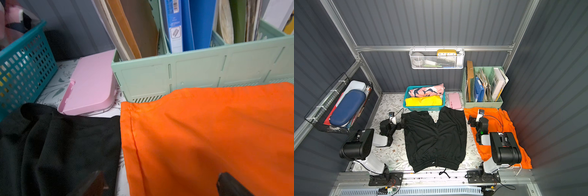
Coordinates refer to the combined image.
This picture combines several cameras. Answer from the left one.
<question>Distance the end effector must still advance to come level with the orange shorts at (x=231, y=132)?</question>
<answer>8.6 centimetres</answer>
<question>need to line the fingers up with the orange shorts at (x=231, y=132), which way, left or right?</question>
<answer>Right</answer>
